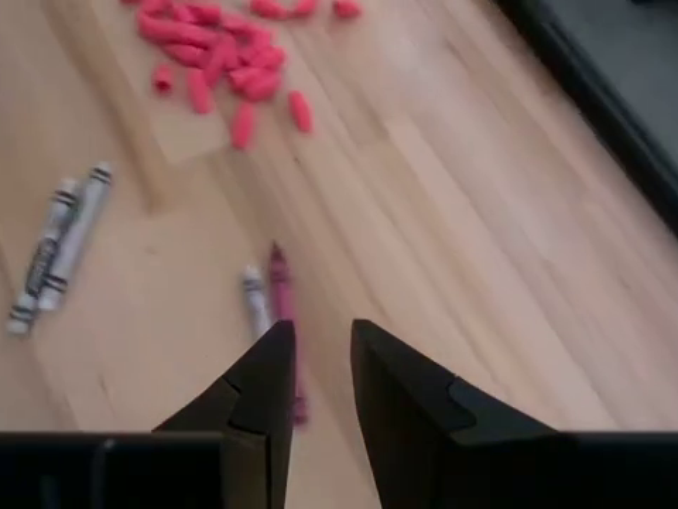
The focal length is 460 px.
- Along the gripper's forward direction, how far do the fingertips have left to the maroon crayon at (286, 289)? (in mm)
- Approximately 122 millimeters.
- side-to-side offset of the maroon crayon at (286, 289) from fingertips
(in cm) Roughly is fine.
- Left by 1 centimeter.
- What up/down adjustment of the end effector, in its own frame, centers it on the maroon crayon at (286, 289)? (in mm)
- It's 44 millimeters down.
